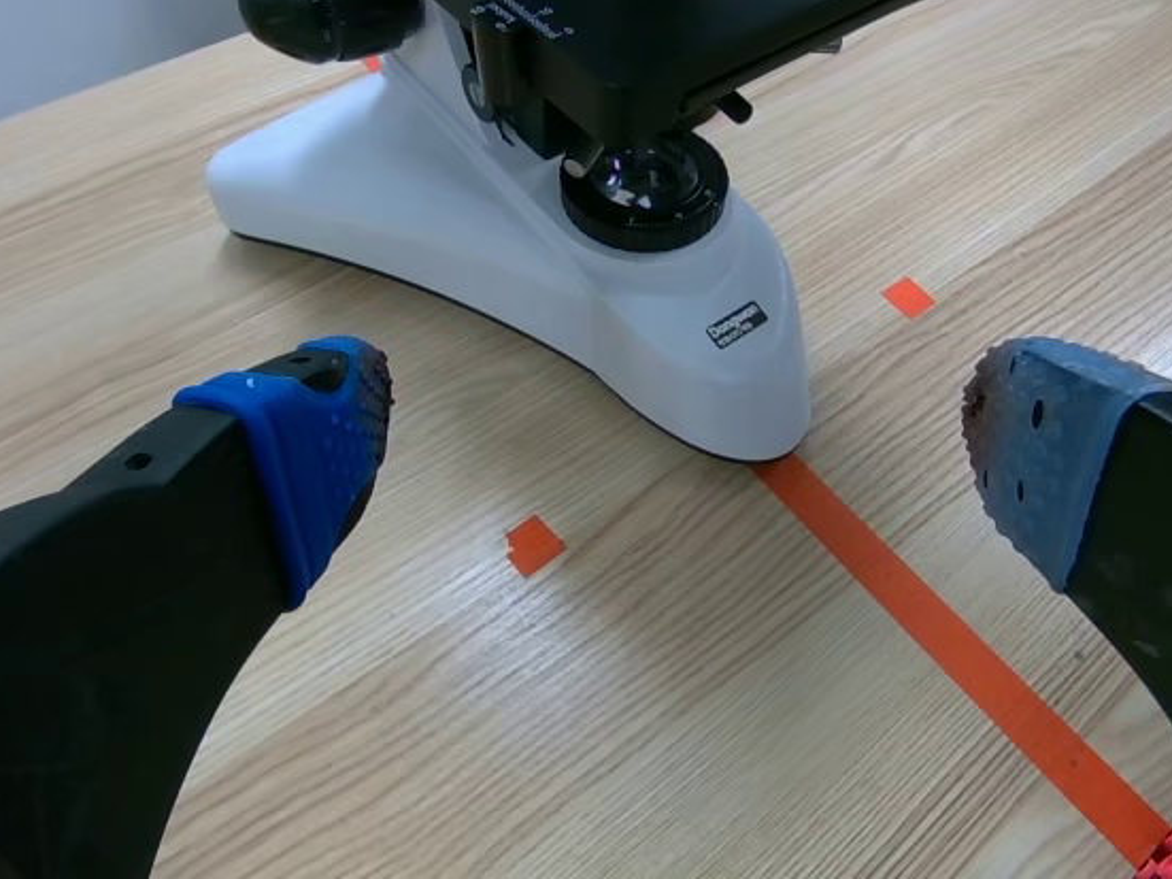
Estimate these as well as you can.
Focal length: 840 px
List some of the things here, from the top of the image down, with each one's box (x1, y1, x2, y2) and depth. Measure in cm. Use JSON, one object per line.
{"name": "orange tape", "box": [883, 277, 936, 319], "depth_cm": 40.1}
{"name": "orange tape", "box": [755, 455, 1170, 866], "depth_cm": 27.5}
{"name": "orange tape", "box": [506, 515, 566, 579], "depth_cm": 32.5}

